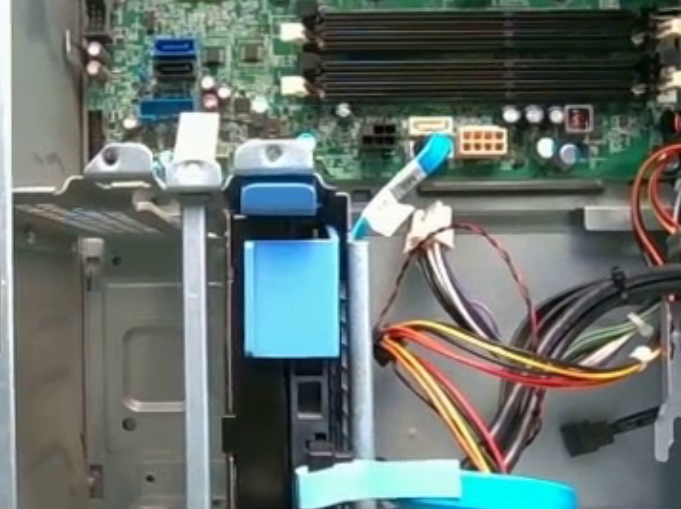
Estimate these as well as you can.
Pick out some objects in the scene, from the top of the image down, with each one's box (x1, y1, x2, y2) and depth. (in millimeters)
1. light blue strap: [351, 133, 454, 240]; 256 mm
2. blue plastic latch: [240, 181, 319, 217]; 163 mm
3. yellow and red wires: [376, 223, 658, 473]; 312 mm
4. blue plastic latch: [244, 238, 341, 358]; 167 mm
5. black cable connector: [561, 406, 660, 458]; 319 mm

